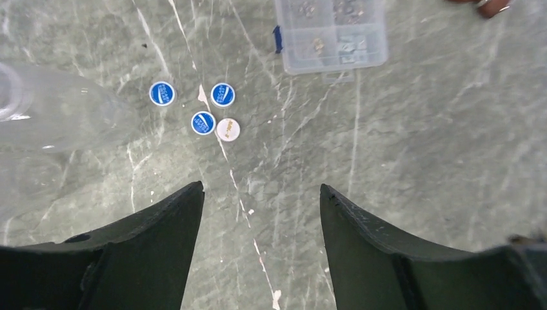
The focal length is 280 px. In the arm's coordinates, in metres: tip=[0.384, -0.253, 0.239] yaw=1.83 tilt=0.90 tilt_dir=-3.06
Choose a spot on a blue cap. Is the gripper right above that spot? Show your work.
Blue cap: at (162, 93)
Spot straight below the gripper: (231, 168)
Offset right in the image ≈ -0.084 m
Offset up in the image ≈ 0.089 m
Image right, in the arm's axes = (cos(yaw), sin(yaw)) = (cos(1.83), sin(1.83)) = (-0.256, 0.967)
Image up, in the arm's axes = (-sin(yaw), cos(yaw)) = (-0.967, -0.256)
Move = offset right * image right + offset up * image up = -0.084 * (-0.256, 0.967) + 0.089 * (-0.967, -0.256) = (-0.065, -0.104) m
Goal = tip + move = (0.384, -0.253) + (-0.065, -0.104) = (0.319, -0.357) m
Distance to move = sqrt((-0.065)^2 + (-0.104)^2) = 0.123 m
Lined up (within 0.02 m)? 0.123 >= 0.02, so no
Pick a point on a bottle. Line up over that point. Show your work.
Bottle: at (63, 115)
Spot straight below the gripper: (231, 168)
Offset right in the image ≈ -0.122 m
Offset up in the image ≈ 0.043 m
Image right, in the arm's axes = (cos(yaw), sin(yaw)) = (cos(1.83), sin(1.83)) = (-0.256, 0.967)
Image up, in the arm's axes = (-sin(yaw), cos(yaw)) = (-0.967, -0.256)
Move = offset right * image right + offset up * image up = -0.122 * (-0.256, 0.967) + 0.043 * (-0.967, -0.256) = (-0.010, -0.129) m
Goal = tip + move = (0.384, -0.253) + (-0.010, -0.129) = (0.374, -0.382) m
Distance to move = sqrt((-0.010)^2 + (-0.129)^2) = 0.129 m
Already lined up (within 0.02 m)? 0.129 >= 0.02, so no
